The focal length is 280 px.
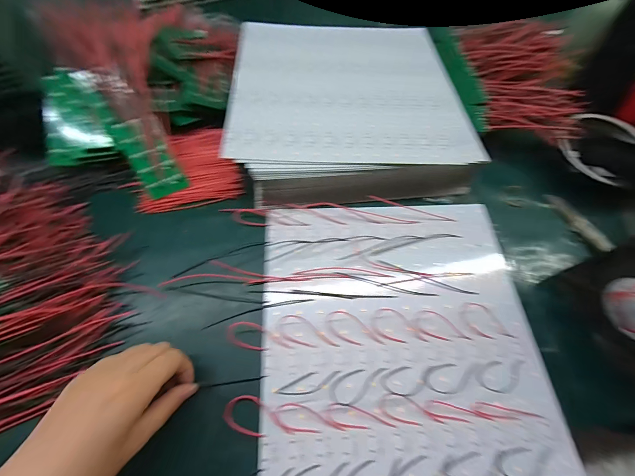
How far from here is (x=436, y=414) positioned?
251 mm

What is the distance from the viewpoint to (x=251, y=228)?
33.3 cm

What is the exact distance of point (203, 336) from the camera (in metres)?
0.28

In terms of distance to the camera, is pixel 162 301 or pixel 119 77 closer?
pixel 162 301

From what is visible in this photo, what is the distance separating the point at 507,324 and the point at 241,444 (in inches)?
11.30

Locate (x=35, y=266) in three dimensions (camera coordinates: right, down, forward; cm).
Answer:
(-26.5, 2.7, 25.9)

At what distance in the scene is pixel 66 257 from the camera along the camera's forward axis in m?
0.28

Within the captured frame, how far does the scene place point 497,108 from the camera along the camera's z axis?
0.37m

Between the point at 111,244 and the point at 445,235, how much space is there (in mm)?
383

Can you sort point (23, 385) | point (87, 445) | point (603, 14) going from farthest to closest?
point (603, 14) → point (23, 385) → point (87, 445)

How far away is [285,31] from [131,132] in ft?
0.91

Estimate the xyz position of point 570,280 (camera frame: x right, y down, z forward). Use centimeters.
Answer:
(28.0, 4.7, 30.5)

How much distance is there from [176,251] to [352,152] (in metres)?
0.23

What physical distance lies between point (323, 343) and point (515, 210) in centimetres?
31.1

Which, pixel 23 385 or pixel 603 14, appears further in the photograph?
pixel 603 14

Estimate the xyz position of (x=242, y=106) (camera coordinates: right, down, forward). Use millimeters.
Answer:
(-92, -162, 338)

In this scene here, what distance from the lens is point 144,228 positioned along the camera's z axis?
326mm

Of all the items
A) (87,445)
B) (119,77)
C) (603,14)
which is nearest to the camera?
(87,445)

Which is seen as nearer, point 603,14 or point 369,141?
point 369,141

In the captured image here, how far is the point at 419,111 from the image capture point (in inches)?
13.83

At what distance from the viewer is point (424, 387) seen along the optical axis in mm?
255

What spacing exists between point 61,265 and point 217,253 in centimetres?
14.5

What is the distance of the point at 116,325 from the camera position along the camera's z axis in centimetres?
27.5
